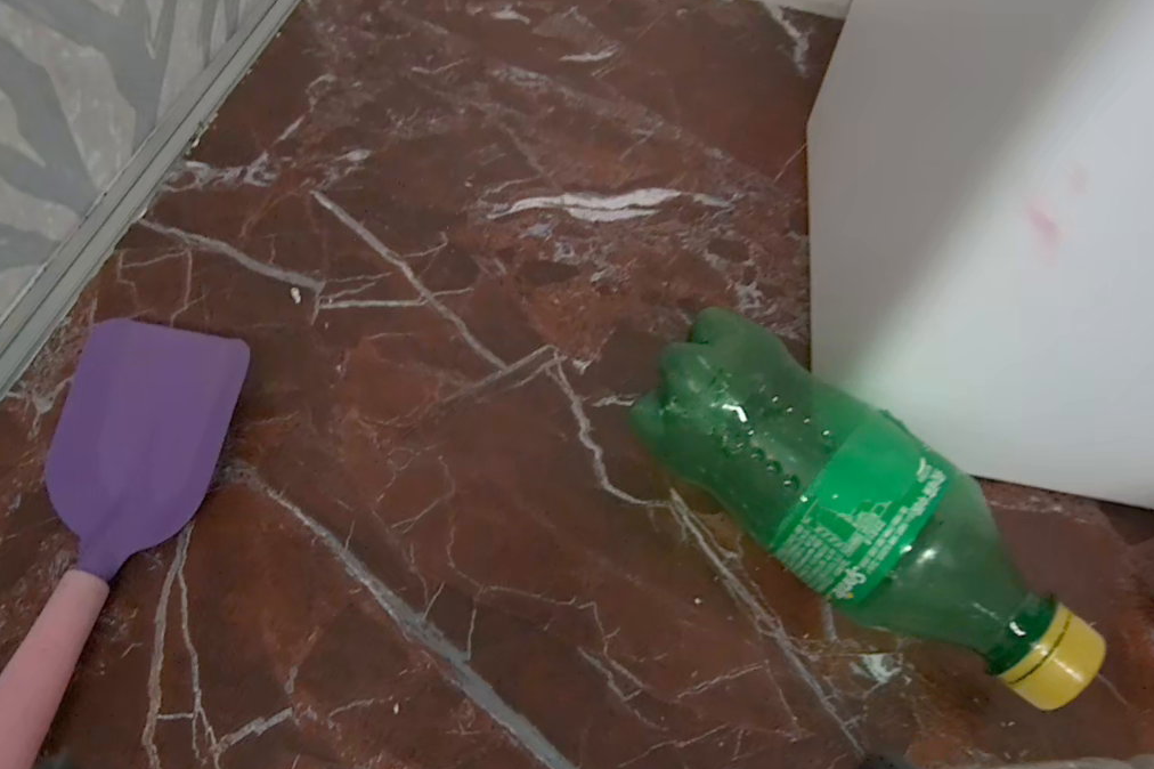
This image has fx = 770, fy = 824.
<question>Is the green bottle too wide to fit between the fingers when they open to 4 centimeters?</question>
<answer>Yes</answer>
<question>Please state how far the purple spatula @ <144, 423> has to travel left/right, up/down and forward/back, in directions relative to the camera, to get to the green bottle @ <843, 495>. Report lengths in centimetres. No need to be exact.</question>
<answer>25 centimeters to the right, 2 centimeters down, 6 centimeters back</answer>
